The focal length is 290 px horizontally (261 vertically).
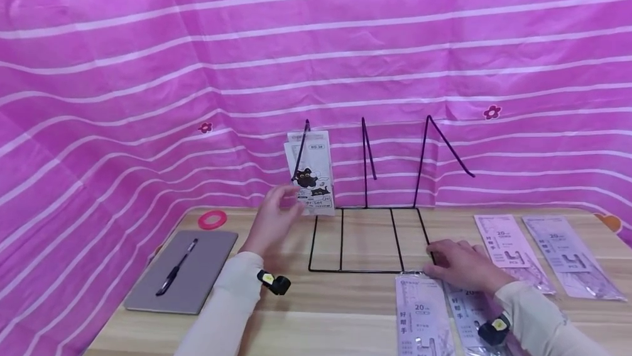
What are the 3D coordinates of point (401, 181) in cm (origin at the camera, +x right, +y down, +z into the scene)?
(20.1, 0.8, 68.3)

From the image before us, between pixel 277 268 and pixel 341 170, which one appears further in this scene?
pixel 341 170

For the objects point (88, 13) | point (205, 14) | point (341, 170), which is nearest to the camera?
point (88, 13)

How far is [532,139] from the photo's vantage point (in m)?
0.58

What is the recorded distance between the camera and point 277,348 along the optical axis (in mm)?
470

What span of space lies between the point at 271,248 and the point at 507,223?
53.2 cm

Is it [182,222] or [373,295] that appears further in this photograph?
[182,222]

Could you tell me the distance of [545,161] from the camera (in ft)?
1.98

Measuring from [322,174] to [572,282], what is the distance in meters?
0.51

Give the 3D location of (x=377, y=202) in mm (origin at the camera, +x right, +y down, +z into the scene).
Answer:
(154, 67, 735)

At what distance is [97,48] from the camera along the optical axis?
1.400ft

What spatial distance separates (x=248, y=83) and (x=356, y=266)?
1.482 ft

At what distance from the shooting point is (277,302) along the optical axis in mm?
541

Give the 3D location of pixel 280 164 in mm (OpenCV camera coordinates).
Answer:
(-79, -33, 650)

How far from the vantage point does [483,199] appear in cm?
68.8

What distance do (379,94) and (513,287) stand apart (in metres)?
0.41

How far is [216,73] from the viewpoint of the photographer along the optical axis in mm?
545

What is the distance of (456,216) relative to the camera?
69.7 cm

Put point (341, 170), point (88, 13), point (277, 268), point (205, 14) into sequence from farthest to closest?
point (341, 170) → point (277, 268) → point (205, 14) → point (88, 13)

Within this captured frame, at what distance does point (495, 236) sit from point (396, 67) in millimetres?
448

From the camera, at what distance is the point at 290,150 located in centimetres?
55.0

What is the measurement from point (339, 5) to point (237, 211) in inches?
21.98

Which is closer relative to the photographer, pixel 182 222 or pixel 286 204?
pixel 286 204
